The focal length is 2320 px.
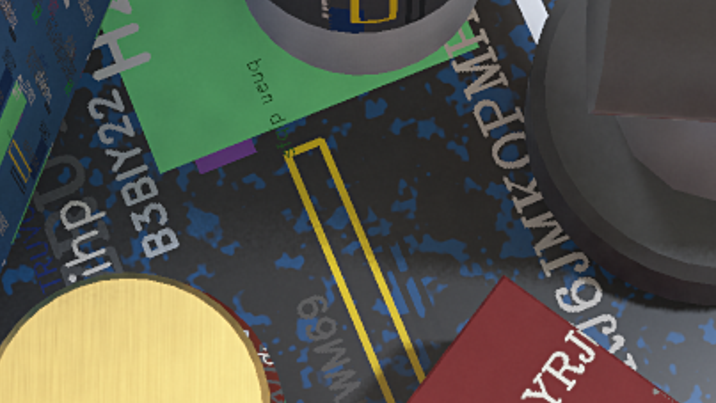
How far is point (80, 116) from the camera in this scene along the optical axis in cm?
69.2

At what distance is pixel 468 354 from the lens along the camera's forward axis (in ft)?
1.94

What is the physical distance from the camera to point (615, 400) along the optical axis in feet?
1.93

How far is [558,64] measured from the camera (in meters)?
0.66

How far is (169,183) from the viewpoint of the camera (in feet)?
2.25

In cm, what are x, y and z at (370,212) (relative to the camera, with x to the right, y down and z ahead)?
(0.4, 0.3, 68.4)

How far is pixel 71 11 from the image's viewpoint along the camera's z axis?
25.82 inches

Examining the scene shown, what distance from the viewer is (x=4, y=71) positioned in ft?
1.99

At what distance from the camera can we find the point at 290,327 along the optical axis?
676 mm

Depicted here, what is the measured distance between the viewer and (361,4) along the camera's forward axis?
2.073ft
